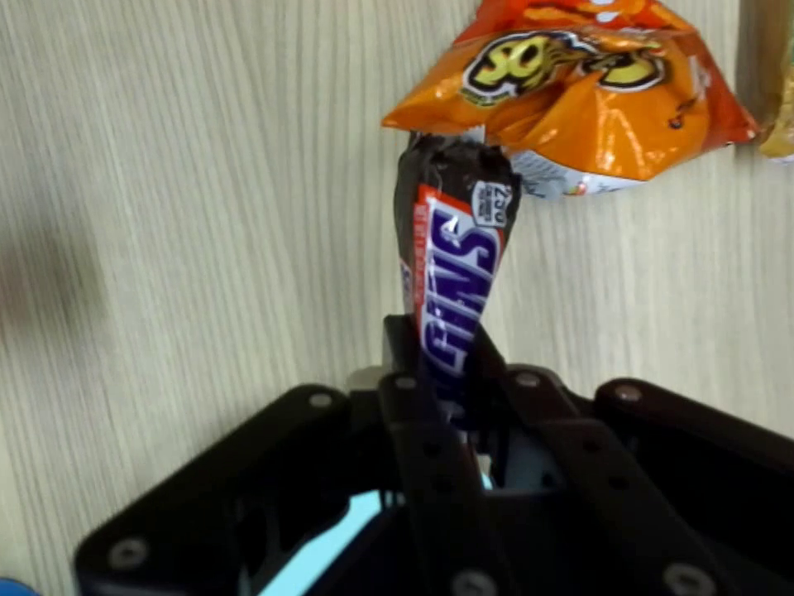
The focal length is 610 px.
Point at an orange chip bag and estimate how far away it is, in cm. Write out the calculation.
Location: (587, 84)
Endpoints: (404, 98), (734, 98)
Size in the image = 734 - 404 = 330 px
Real size ≈ 11.3 cm
Depth = focal length · real size / size in the image = 610 · 11.3 / 330 = 20.9 cm
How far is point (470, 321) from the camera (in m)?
0.14
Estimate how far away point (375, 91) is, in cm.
25.8
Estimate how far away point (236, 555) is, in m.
0.09
